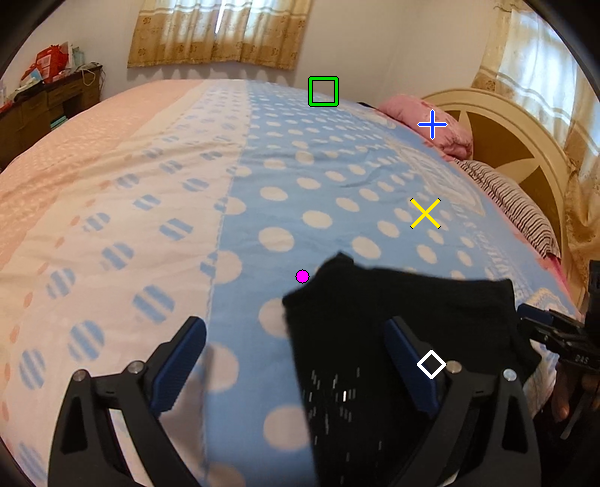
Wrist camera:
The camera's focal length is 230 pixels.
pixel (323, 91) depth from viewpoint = 177 cm
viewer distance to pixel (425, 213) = 32 cm
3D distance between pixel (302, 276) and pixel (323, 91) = 227 cm
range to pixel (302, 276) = 18 cm
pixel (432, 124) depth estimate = 87 cm
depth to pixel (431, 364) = 7 cm
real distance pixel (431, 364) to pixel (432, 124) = 125 cm
